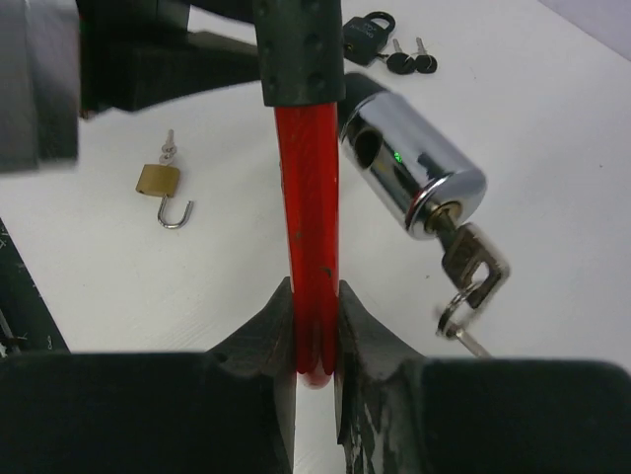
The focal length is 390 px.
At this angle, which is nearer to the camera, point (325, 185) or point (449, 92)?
point (325, 185)

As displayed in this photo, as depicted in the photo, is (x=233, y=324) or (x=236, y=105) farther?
(x=236, y=105)

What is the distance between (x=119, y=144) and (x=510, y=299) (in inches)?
16.99

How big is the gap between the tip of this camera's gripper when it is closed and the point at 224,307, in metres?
0.221

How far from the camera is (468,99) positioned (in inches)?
17.81

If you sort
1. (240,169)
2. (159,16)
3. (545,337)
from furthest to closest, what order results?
(240,169), (545,337), (159,16)

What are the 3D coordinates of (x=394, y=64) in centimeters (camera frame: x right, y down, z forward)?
(9.1, -21.3, 46.3)

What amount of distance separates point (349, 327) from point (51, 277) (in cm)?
37.0

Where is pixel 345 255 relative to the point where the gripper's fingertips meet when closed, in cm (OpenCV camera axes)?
(2.6, -0.5, 22.1)

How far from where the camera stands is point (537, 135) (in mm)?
431

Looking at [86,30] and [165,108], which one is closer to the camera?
[86,30]

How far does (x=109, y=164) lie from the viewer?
41.1cm

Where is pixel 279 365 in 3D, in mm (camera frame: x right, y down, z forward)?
(-8, 24, 76)

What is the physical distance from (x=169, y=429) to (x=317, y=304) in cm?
7.4

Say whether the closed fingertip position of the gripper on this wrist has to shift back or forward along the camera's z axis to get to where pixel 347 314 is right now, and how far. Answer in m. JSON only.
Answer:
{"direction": "back", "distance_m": 0.045}

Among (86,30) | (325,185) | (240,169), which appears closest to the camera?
(325,185)

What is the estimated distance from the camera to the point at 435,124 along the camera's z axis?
436 mm

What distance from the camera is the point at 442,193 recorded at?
0.125m

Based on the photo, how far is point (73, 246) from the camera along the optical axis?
372 mm

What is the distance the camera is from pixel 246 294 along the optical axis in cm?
35.4

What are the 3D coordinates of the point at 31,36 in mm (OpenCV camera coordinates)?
(-55, -39, 73)

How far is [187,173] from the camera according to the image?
16.02 inches

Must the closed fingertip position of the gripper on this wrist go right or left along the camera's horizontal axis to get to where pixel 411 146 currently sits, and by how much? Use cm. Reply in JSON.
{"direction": "right", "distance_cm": 3.3}

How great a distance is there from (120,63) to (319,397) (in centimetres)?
27.8

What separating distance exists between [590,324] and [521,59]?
1.086 feet

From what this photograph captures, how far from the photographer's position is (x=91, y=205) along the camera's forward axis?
391mm

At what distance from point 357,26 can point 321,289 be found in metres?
0.456
